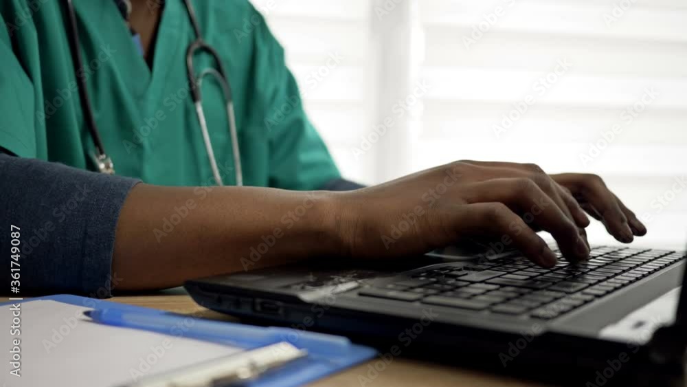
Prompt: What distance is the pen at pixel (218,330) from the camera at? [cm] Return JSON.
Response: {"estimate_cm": 46.1}

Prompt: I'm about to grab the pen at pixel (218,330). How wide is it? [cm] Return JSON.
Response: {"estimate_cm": 0.9}

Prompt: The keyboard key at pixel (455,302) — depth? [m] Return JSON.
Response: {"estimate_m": 0.453}

